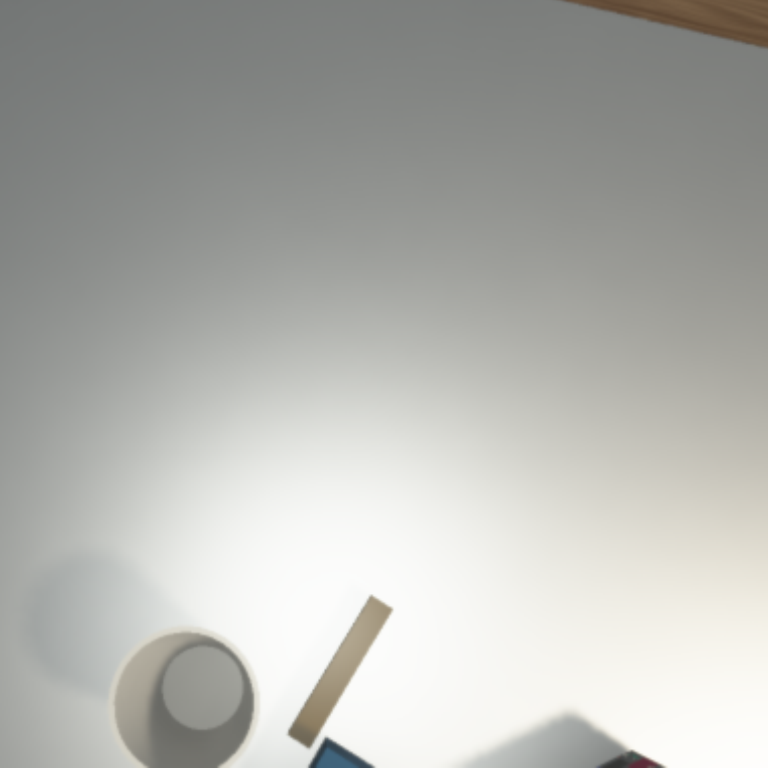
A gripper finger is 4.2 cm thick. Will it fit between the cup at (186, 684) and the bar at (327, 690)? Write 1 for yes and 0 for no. 0
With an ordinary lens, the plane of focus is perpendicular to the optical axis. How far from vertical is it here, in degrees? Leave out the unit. 79
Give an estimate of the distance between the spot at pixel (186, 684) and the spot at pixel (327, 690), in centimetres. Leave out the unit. 8.1
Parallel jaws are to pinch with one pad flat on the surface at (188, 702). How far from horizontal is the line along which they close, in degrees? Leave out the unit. 90
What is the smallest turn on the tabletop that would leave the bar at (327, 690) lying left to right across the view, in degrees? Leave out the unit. 59
